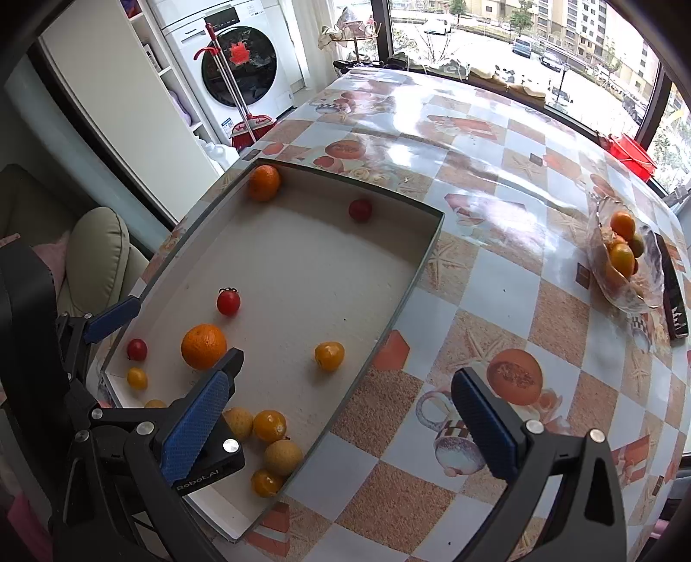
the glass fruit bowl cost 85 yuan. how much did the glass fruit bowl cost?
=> the glass fruit bowl cost 85 yuan.
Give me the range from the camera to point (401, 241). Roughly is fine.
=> 220 millimetres
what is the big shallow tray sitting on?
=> the checked tablecloth
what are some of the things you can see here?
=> table, tray, small fruits, glass bowl, washing machine, robot grippers
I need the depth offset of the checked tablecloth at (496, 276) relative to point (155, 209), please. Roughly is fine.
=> -585 millimetres
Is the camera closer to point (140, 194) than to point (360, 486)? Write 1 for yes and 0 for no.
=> 0
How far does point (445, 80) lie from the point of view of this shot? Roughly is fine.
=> 355 millimetres
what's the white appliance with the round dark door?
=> a washing machine
